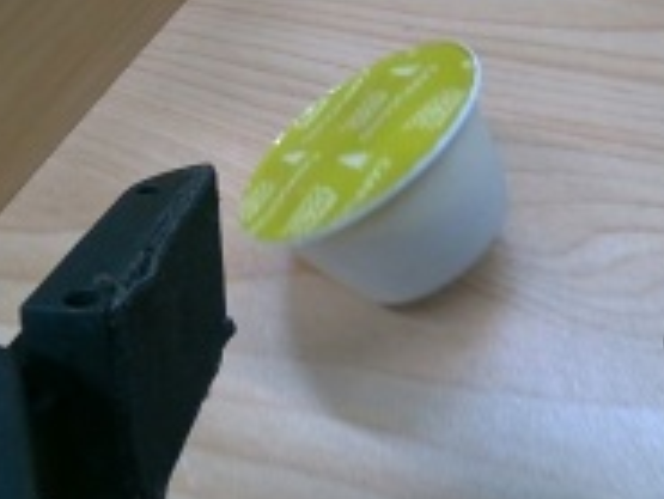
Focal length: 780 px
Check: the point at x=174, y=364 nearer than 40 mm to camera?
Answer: Nope
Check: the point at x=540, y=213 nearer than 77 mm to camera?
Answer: Nope
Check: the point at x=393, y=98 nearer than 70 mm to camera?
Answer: Nope
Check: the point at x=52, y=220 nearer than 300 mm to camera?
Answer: Yep
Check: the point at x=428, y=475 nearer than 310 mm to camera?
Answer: Yep
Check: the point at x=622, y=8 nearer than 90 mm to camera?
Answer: Nope
